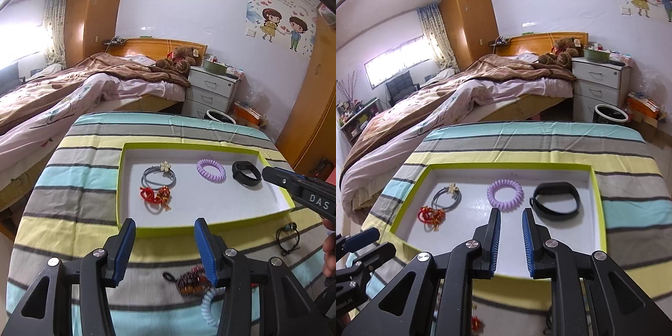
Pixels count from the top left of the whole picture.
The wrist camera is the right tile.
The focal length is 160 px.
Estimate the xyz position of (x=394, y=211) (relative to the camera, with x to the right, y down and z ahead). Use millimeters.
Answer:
(-213, 80, 246)

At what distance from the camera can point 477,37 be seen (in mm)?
1720

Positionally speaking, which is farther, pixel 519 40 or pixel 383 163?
pixel 519 40

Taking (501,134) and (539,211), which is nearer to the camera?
(539,211)

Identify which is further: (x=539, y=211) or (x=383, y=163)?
(x=383, y=163)

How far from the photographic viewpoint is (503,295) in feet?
0.436

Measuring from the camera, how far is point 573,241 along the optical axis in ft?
0.528

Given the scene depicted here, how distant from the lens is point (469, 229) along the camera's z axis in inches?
7.92

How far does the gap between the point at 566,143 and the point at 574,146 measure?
0.016 meters

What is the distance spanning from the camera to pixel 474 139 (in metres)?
0.365

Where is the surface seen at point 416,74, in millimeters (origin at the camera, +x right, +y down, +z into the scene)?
(-1531, -1631, 2120)

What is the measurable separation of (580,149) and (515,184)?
14.7 cm

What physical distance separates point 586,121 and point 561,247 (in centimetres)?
134.1

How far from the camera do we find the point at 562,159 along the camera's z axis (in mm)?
262

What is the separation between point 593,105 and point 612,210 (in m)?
1.142

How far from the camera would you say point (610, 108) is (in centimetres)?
88.2

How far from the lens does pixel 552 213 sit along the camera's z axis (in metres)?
0.178
